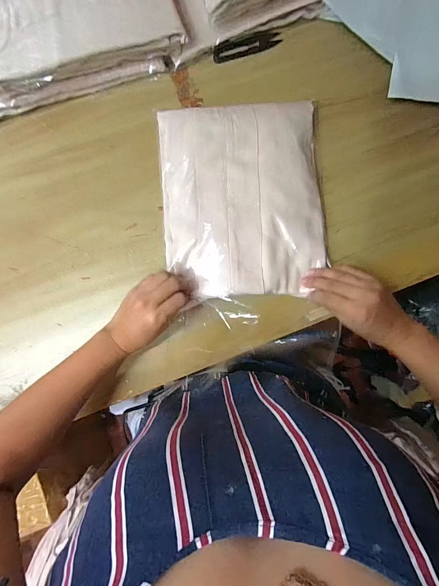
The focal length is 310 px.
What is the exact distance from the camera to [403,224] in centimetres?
42.2

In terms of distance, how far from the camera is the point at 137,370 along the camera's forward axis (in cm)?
39.8

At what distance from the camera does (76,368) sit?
335mm

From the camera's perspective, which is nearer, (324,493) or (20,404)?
(324,493)

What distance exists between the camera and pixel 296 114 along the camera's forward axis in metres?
0.40

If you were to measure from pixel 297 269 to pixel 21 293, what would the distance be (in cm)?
36.6

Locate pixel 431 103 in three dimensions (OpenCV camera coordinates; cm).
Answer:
(28.6, -25.5, 41.3)

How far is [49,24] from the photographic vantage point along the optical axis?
0.37m

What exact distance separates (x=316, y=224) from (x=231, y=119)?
0.572ft

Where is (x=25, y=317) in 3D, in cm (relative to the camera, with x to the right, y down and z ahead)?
(-25.8, 3.3, 40.7)

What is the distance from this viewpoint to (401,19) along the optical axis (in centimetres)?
40.6

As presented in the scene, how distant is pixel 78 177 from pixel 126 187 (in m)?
0.07

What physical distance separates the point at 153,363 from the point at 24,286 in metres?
0.20

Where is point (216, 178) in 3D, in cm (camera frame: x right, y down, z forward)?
(-0.4, -14.5, 38.9)

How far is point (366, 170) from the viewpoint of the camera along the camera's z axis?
41.9 centimetres

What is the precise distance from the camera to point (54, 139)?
43.1 centimetres

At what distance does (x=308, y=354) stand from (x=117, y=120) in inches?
15.98

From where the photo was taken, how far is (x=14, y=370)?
0.40 metres

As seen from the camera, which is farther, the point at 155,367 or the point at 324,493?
the point at 155,367

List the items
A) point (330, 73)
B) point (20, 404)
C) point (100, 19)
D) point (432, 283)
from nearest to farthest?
1. point (20, 404)
2. point (100, 19)
3. point (330, 73)
4. point (432, 283)

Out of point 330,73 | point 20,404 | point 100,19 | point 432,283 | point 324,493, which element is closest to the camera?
point 324,493

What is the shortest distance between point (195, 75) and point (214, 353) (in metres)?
0.39

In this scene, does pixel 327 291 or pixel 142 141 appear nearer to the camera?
pixel 327 291
